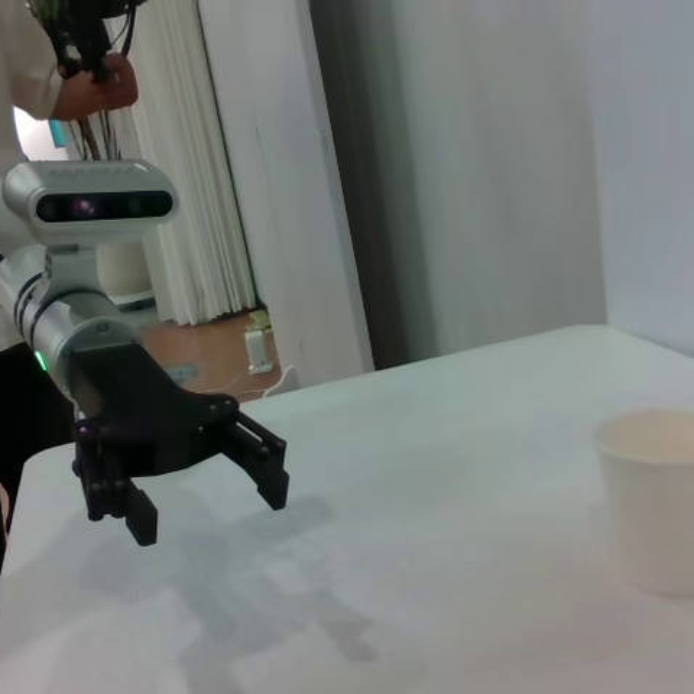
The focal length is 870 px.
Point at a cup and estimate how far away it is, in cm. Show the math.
Pixel: (671, 496)
Edge pixels: (667, 409), (667, 594)
Apparent size = 594 - 409 = 185 px
Physical size ~ 10.1 cm
Depth = focal length * physical size / apparent size = 870 * 10.1 / 185 = 47.5 cm
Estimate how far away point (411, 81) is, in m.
1.95
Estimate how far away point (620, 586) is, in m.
0.49
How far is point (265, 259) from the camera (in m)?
3.06
